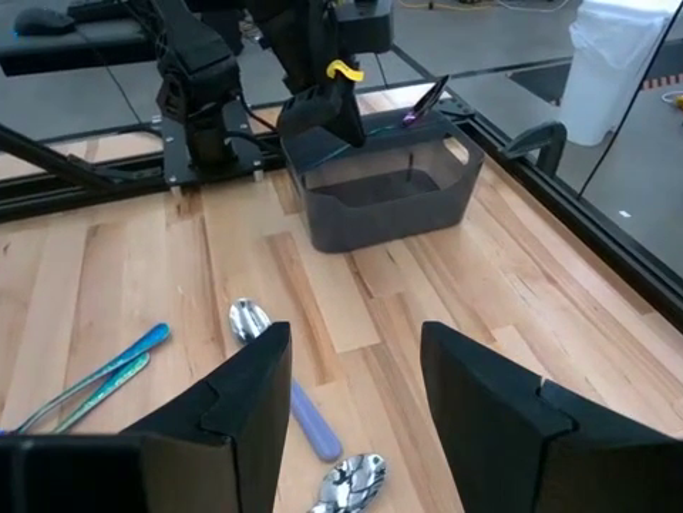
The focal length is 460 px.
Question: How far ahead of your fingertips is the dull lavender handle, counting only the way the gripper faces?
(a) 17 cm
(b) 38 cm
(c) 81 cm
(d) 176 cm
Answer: (a)

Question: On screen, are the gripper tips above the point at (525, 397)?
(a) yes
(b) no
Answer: (a)

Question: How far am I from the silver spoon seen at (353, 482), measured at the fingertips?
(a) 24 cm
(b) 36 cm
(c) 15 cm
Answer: (a)

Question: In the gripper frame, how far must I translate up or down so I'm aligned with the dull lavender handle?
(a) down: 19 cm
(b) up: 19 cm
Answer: (a)

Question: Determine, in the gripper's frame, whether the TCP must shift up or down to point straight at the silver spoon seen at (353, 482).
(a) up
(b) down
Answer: (b)

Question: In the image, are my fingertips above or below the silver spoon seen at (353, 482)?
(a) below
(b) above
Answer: (b)

